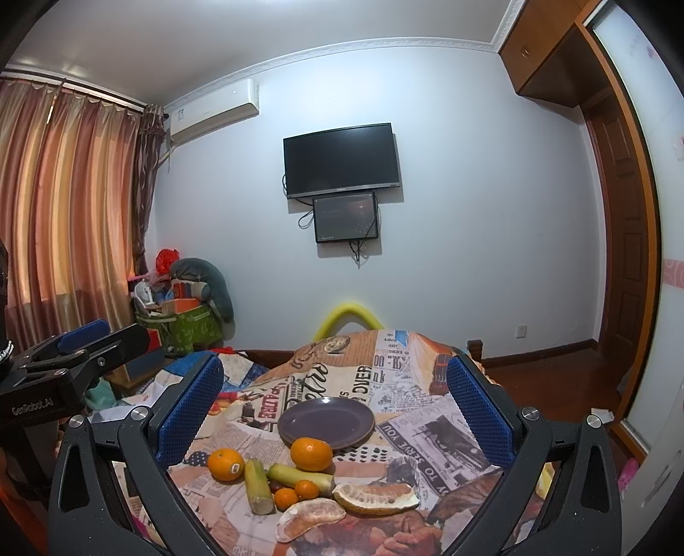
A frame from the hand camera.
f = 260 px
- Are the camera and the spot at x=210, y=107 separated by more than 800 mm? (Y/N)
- Y.
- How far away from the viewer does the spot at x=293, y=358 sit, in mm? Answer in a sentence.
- The distance between the lens and the spot at x=293, y=358 is 1003 mm.
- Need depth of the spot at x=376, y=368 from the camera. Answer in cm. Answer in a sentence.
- The distance between the lens and the spot at x=376, y=368 is 74.2 cm.
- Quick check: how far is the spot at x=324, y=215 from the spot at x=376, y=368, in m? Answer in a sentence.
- The distance of the spot at x=324, y=215 from the spot at x=376, y=368 is about 1.114 m.
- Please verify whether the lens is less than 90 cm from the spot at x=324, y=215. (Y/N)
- N.
